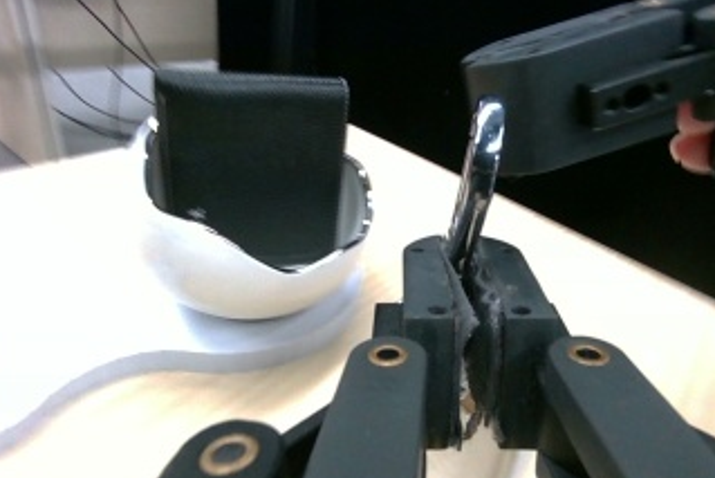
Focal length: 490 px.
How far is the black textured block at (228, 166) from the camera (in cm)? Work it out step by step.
True size ≈ 9.7 cm
Edges: (151, 161), (339, 175)
Size in the image = √((339 - 151)² + (175 - 161)²) = 189 px
Depth = focal length · true size / size in the image = 490 · 9.7 / 189 = 25.1 cm
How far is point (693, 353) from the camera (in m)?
0.36
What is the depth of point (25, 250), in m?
0.31
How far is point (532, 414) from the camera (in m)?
0.08
